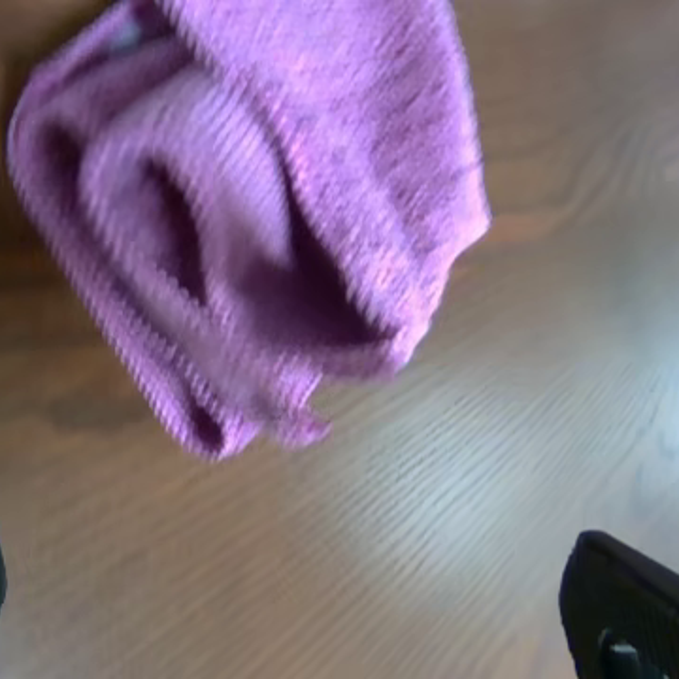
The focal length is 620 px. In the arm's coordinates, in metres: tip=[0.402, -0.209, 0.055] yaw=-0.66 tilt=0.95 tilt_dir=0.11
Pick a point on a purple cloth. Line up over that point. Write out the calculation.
Purple cloth: at (246, 168)
Spot straight below the gripper: (74, 514)
Offset right in the image: about 0.001 m
Offset up in the image: about 0.068 m
Image right, in the arm's axes = (cos(yaw), sin(yaw)) = (cos(-0.66), sin(-0.66)) = (0.790, -0.613)
Image up, in the arm's axes = (-sin(yaw), cos(yaw)) = (0.613, 0.790)
Move = offset right * image right + offset up * image up = 0.001 * (0.790, -0.613) + 0.068 * (0.613, 0.790) = (0.042, 0.053) m
New position = tip + move = (0.402, -0.209) + (0.042, 0.053) = (0.444, -0.156) m
Length of the move = sqrt(0.042^2 + 0.053^2) = 0.068 m
Lined up already (within 0.02 m)? 0.068 >= 0.02, so no
